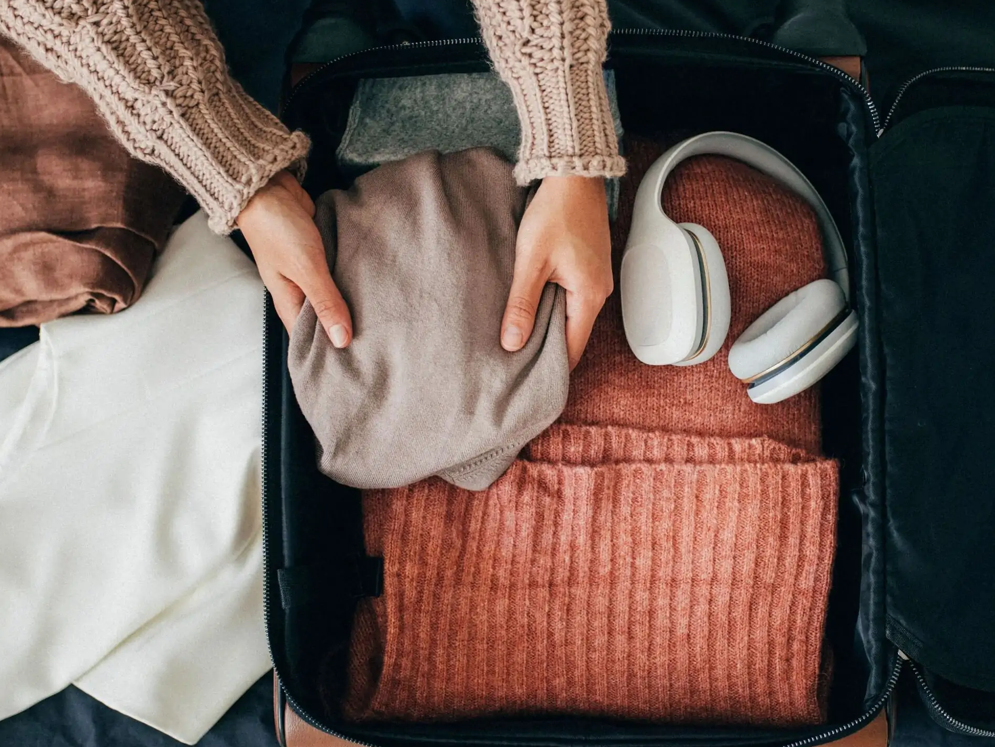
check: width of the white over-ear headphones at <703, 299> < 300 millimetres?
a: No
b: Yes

b

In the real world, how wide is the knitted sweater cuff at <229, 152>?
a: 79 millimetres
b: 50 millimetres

a

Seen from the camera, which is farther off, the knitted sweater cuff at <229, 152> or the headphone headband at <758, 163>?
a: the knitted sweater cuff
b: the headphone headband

b

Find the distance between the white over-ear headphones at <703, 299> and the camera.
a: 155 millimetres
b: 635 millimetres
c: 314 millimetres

b

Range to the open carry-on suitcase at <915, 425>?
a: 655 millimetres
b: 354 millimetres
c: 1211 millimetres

a

